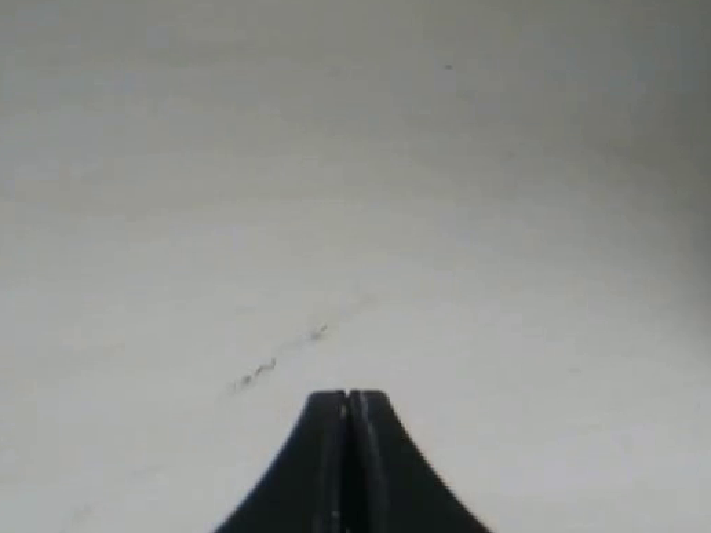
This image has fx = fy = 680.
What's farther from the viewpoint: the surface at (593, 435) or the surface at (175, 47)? the surface at (175, 47)
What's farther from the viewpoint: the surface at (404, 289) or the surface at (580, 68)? the surface at (580, 68)
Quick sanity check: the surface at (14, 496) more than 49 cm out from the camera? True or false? false
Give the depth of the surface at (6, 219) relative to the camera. 26.0 cm
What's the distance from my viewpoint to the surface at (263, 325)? 24.2 cm
